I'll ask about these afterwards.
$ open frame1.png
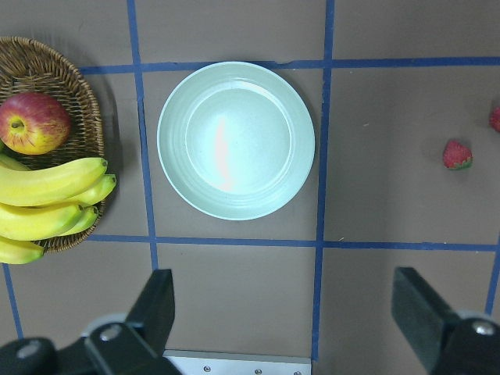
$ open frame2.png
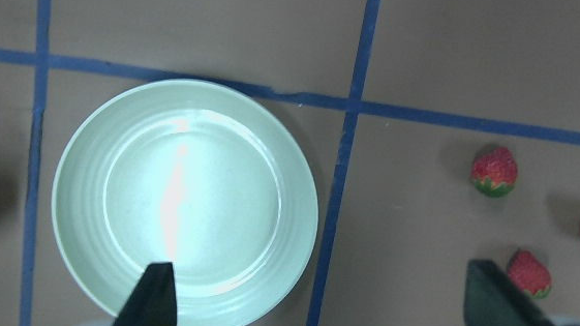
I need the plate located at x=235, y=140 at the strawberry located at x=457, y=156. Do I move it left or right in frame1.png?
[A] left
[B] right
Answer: [B] right
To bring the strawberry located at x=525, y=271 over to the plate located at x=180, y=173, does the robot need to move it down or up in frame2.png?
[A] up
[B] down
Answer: [A] up
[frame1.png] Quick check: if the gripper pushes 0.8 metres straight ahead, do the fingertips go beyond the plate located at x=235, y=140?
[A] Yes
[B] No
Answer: [A] Yes
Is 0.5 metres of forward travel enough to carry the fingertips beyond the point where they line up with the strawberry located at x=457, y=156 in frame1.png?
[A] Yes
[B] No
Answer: [A] Yes
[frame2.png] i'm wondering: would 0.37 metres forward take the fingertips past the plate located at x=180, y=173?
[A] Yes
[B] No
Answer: [A] Yes
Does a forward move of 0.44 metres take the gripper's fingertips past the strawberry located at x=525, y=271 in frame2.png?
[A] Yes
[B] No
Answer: [A] Yes
